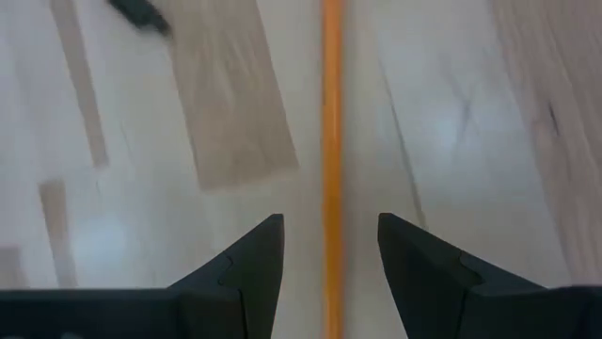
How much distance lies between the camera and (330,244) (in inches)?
4.81

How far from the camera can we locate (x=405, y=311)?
0.085 m

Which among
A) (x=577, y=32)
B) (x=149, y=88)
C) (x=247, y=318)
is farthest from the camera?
(x=149, y=88)

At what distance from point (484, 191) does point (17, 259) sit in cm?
22.0

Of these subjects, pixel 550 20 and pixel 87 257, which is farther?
pixel 87 257

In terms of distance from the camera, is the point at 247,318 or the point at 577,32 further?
the point at 577,32

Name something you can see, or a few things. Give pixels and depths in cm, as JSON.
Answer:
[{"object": "pencil", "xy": [331, 141], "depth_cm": 12.2}]

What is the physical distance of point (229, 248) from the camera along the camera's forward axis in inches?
3.07

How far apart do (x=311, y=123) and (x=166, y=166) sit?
2.70 inches

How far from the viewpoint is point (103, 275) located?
14.4 centimetres

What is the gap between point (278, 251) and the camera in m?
0.092

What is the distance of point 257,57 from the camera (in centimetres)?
13.1

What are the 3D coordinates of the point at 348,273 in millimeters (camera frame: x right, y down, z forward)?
(19, 41, 123)

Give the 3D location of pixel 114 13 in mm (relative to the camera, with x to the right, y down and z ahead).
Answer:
(-89, -75, 144)

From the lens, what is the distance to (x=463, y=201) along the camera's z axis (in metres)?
0.115

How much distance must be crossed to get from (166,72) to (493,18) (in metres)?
0.136

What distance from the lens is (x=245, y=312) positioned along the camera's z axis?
0.061 m

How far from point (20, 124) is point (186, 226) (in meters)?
0.105
